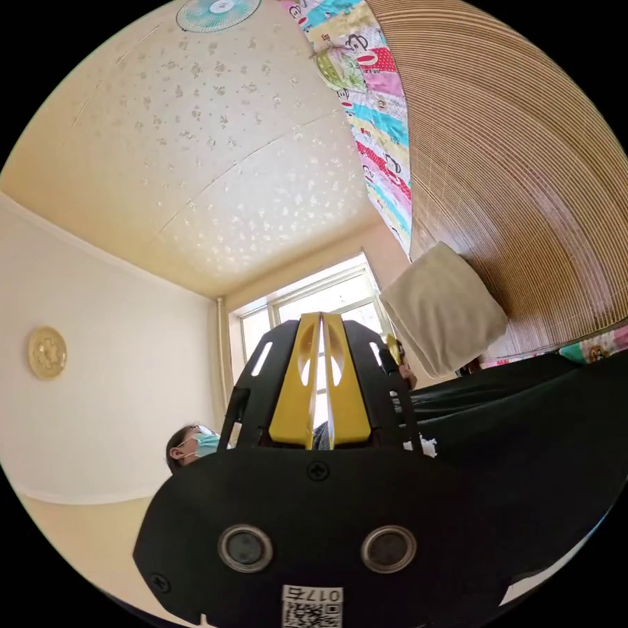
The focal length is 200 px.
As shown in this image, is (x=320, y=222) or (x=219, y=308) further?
(x=219, y=308)

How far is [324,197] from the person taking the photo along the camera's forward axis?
59.28 inches

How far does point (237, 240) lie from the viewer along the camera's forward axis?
1.836 metres

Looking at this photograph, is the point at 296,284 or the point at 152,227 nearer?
the point at 152,227

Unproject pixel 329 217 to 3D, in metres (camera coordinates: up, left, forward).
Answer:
(0.904, -0.147, 1.728)

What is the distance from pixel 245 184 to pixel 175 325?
5.990ft

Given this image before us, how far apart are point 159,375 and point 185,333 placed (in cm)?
65.4

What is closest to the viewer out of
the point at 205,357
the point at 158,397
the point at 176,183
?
the point at 176,183

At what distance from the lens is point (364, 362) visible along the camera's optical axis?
0.084 meters

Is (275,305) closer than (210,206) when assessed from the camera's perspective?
No

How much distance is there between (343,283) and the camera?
2.120 metres

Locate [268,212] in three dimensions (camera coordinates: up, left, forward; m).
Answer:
(0.894, 0.403, 1.589)

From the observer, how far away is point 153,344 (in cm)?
174.5

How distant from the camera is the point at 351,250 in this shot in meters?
1.925

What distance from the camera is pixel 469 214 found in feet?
1.314

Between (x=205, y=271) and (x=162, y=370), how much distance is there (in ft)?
4.160

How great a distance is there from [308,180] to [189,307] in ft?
7.071

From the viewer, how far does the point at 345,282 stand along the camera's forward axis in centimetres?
211.0

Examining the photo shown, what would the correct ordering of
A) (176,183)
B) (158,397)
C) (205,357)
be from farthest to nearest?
(205,357)
(158,397)
(176,183)

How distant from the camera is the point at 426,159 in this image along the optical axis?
0.452 metres

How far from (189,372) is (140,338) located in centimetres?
73.7

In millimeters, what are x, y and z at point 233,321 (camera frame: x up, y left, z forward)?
(-101, 1171, 2710)

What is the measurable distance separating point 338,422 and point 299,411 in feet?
0.048
